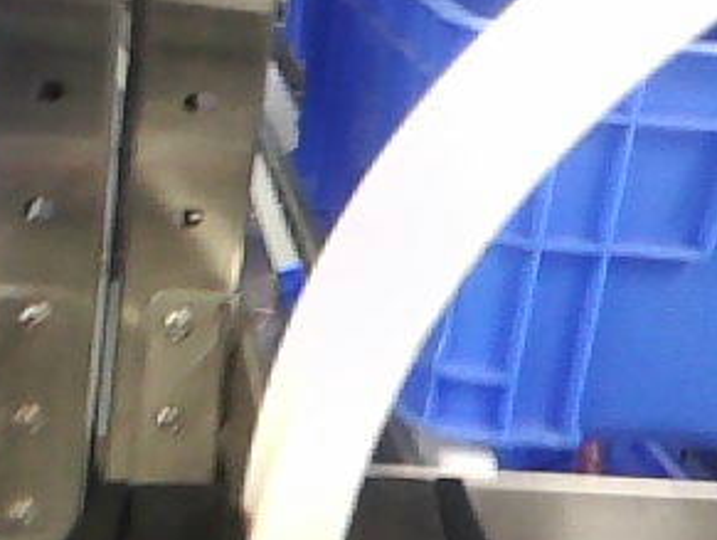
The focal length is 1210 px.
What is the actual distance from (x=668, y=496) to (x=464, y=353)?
0.09 meters

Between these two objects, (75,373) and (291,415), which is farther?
(75,373)

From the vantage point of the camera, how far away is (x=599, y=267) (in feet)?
1.49

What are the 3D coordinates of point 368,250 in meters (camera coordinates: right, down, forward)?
(0.001, -0.002, 0.103)

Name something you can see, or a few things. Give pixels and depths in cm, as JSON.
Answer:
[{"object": "slim white PVC pipe", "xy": [486, 124], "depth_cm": 9.9}]

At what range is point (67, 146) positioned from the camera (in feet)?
1.45

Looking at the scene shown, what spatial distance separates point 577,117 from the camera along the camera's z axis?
0.10 m

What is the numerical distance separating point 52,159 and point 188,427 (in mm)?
145

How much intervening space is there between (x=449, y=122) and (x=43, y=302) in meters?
0.39

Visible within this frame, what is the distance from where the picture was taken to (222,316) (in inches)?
20.09

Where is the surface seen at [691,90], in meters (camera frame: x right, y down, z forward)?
(0.116, -0.063, 0.434)

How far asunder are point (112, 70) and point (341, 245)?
13.79 inches

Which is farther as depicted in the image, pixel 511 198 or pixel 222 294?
pixel 222 294

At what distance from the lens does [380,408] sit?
0.332ft

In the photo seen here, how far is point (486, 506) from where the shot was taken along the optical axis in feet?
1.47

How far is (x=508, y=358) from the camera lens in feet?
1.50

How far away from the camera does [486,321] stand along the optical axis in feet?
1.49
